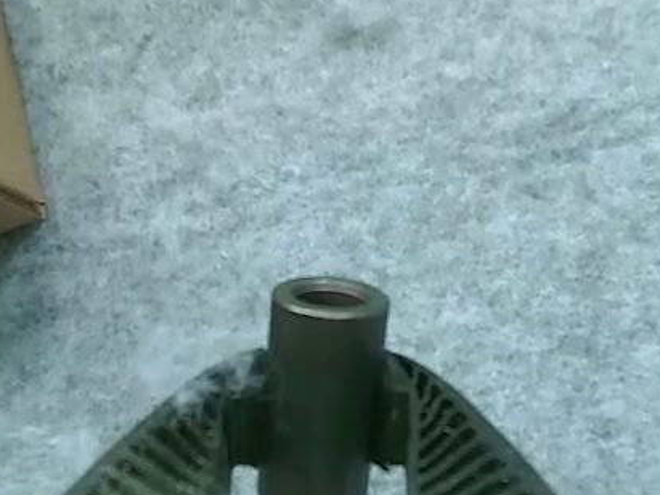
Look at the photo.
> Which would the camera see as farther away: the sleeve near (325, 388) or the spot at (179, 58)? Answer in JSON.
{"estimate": "spot at (179, 58)"}
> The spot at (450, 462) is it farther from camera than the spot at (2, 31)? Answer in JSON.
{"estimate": false}
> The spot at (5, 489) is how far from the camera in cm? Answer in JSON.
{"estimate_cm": 16}
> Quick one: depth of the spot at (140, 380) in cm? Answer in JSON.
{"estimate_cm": 16}
